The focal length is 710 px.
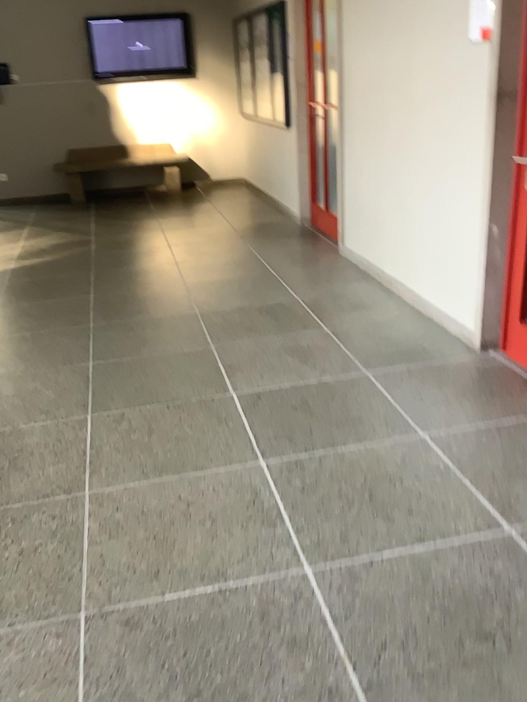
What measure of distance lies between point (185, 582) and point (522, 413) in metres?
1.69

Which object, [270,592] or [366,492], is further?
[366,492]

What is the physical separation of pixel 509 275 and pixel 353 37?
244 cm

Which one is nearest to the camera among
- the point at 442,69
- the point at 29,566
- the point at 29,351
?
the point at 29,566

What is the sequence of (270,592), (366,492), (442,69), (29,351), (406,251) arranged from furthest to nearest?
(406,251) → (29,351) → (442,69) → (366,492) → (270,592)

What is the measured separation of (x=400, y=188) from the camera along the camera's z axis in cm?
454

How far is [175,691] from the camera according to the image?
181cm

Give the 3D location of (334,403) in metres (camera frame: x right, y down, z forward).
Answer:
(0.33, 0.25, 3.29)

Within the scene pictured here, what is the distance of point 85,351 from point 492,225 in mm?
2337

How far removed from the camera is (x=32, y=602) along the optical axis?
84.8 inches

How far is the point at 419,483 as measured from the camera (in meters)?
2.64

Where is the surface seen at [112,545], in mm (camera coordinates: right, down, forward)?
(-512, 661, 2387)

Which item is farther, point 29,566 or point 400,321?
point 400,321

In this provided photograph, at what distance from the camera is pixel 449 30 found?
11.9 ft

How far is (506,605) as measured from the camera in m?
2.02

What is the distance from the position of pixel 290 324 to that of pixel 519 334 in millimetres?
1395

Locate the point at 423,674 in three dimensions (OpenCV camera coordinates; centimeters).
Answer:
(41, 84, 181)

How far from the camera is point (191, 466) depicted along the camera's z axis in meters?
2.84

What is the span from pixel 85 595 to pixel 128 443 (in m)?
0.95

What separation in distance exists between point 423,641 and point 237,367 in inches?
81.0

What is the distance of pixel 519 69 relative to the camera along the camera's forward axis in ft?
10.5

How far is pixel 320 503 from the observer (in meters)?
2.56
